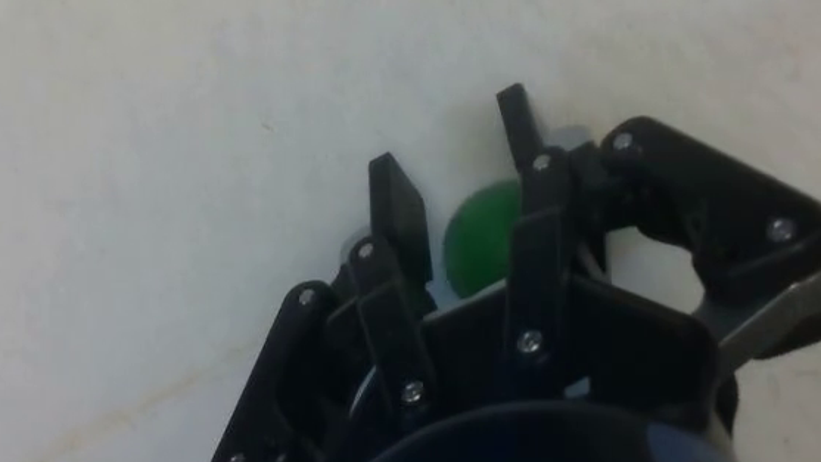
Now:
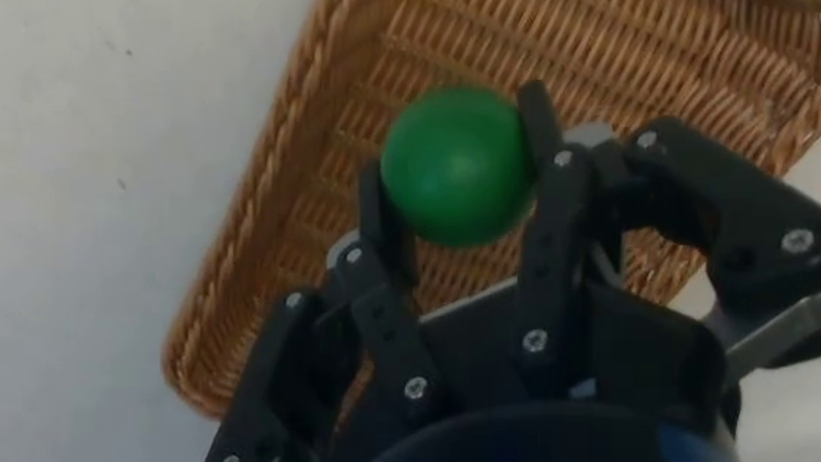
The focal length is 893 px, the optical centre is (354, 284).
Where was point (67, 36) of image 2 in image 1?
out of view
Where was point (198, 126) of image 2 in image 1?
out of view
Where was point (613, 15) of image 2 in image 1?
out of view
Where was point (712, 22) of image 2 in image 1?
out of view
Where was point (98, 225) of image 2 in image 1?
out of view
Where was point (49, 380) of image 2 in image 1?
out of view
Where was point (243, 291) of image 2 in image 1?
out of view
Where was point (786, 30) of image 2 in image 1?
out of view
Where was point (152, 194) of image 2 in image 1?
out of view
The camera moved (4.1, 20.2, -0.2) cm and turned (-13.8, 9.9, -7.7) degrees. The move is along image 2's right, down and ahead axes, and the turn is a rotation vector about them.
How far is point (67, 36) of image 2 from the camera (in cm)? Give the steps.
Same point in image 1: out of view, so can't triangulate
Estimated depth ~ 40.0 cm
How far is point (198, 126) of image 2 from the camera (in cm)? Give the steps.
Same point in image 1: out of view, so can't triangulate
Estimated depth ~ 41.8 cm
